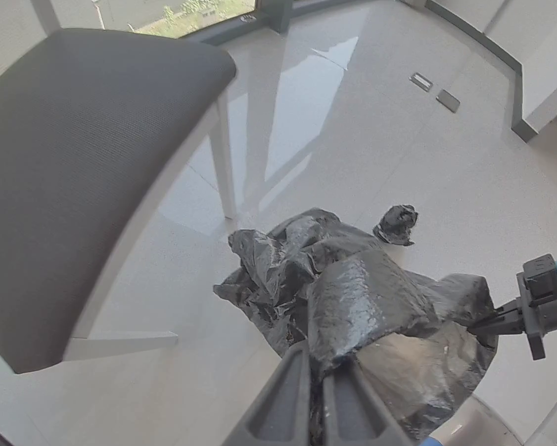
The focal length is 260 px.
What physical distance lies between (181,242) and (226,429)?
1.464 feet

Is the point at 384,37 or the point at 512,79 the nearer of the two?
the point at 384,37

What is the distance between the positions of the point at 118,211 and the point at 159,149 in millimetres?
62

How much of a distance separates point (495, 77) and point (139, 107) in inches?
88.49

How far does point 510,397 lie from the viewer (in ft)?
1.762

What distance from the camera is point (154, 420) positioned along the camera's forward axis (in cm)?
46.2

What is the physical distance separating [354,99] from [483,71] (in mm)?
1364

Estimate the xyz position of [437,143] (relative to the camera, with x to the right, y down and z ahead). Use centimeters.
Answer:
(63.4, -31.6, 88.1)

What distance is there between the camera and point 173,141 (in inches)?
8.64

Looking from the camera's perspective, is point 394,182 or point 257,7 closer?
point 394,182

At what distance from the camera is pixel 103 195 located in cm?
18.2

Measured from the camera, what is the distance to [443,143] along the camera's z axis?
0.889 metres

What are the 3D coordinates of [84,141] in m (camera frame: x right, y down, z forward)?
(-0.175, -0.069, 0.194)

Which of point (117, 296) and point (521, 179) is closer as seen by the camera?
point (117, 296)

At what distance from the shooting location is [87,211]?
17.5 centimetres

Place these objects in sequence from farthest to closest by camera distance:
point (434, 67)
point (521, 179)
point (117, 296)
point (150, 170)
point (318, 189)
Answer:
1. point (434, 67)
2. point (521, 179)
3. point (318, 189)
4. point (117, 296)
5. point (150, 170)

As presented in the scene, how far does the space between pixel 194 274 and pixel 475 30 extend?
9.165ft

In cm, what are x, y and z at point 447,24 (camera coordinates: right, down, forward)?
(145.0, -174.7, 156.4)

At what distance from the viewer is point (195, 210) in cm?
66.1

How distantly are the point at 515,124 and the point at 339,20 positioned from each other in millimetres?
1200

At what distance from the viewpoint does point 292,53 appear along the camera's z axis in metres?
0.986

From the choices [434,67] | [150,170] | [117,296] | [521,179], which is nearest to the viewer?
[150,170]

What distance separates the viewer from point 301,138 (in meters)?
0.796
